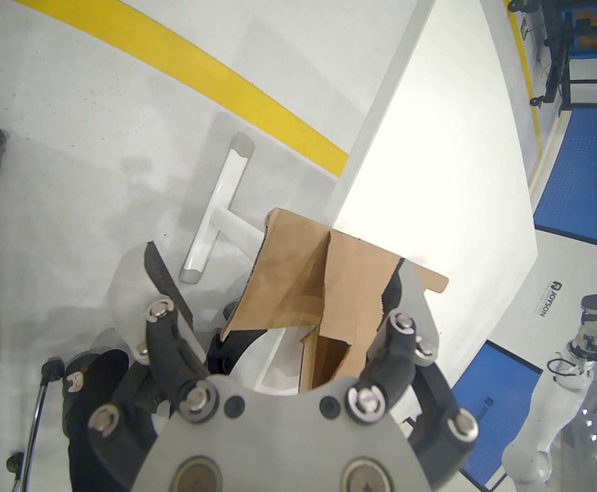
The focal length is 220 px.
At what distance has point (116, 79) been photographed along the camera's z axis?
49.4cm

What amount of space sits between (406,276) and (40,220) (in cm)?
78.1

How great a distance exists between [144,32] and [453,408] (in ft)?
2.648

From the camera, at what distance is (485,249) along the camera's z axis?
1.138ft

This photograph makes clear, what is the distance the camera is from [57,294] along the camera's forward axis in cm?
57.4

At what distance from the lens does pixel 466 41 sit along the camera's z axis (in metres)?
0.152

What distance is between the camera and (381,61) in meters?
0.835

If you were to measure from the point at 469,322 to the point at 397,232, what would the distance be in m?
0.501

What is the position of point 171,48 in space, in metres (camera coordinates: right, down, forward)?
(-0.284, -0.503, 0.523)

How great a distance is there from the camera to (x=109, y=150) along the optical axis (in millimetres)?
535

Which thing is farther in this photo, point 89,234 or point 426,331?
point 89,234

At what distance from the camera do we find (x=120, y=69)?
48.9 cm

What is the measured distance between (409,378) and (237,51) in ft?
2.663

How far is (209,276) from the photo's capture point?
2.544 ft

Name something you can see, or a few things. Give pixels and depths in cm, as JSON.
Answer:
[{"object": "floor", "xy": [93, 116], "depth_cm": 49.7}]

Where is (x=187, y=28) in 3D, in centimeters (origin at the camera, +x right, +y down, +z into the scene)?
(-24.7, -55.6, 52.0)

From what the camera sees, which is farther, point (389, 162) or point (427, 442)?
point (389, 162)

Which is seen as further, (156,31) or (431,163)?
(156,31)
